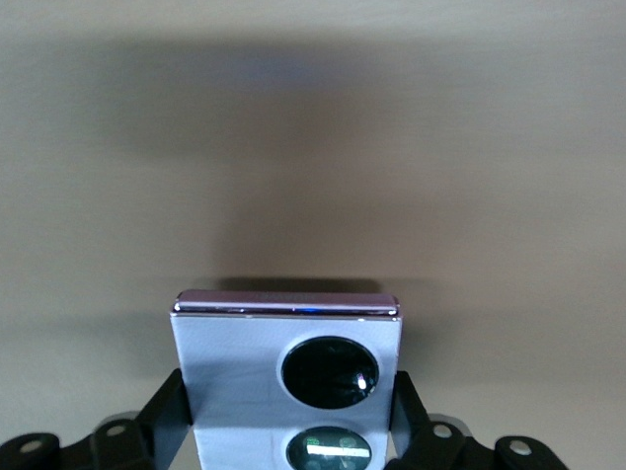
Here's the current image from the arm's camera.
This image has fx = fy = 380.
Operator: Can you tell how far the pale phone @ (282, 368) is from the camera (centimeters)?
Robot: 12.6 centimetres.
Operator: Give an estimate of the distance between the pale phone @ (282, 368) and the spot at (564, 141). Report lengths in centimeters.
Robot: 11.2 centimetres.
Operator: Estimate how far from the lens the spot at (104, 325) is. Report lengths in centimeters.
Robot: 15.0 centimetres.
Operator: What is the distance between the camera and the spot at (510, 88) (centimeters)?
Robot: 10.7 centimetres.
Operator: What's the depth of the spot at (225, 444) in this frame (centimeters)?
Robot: 14.2 centimetres.
